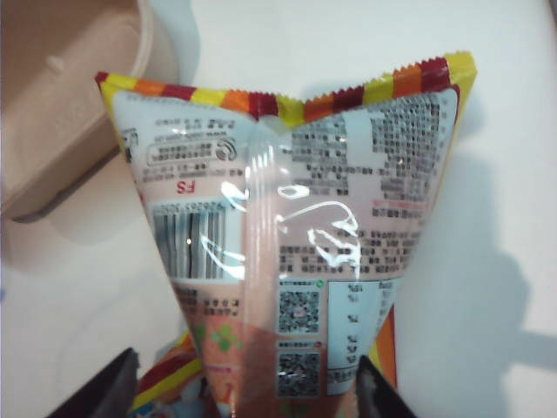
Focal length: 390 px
Q1. Compute the depth of the spot at (398, 108) in camera coordinates. Use cm. Round it. Use a full sentence.
A1. The scene depth at the spot at (398, 108) is 13 cm.

Q2. Estimate how far from the lens the spot at (516, 174) is. Use cm. Round it. Use a full sentence.
A2. The distance between the lens and the spot at (516, 174) is 17 cm.

Q3. What's the z-distance of the spot at (538, 148) from the camera (cm)? Round it. Use a full sentence.
A3. The photo places the spot at (538, 148) at a depth of 16 cm.

